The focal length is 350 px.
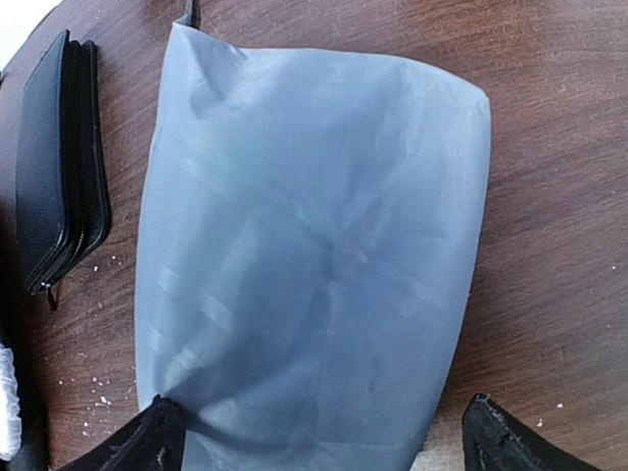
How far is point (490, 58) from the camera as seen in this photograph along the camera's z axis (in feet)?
0.453

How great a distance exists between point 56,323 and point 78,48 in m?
0.234

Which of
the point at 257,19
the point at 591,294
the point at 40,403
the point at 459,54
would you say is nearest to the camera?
the point at 591,294

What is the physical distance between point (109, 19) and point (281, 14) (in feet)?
0.695

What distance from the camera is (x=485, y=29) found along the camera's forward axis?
0.140 meters

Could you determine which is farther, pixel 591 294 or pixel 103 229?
pixel 103 229

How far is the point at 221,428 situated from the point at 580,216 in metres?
0.161

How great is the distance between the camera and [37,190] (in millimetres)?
192

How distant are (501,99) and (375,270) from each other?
0.101 m

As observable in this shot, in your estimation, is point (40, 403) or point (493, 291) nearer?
point (493, 291)

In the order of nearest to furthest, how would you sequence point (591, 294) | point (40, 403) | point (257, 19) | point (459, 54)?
point (591, 294) → point (459, 54) → point (257, 19) → point (40, 403)

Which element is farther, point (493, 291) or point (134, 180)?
point (134, 180)

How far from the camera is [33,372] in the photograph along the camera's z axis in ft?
0.742

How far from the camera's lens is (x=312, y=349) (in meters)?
0.111

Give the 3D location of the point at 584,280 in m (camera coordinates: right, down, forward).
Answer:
(0.114, 0.019, 0.114)

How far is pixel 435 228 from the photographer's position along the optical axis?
109 mm

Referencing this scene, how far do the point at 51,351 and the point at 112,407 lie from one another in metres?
0.088

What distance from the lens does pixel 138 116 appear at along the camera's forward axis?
0.208 meters

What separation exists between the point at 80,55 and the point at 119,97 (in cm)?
7.6

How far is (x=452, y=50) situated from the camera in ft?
0.476

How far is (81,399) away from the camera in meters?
0.198

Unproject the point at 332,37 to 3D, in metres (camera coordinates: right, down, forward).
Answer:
(0.010, -0.108, 0.167)

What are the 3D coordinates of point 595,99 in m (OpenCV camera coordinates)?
(0.135, -0.065, 0.119)
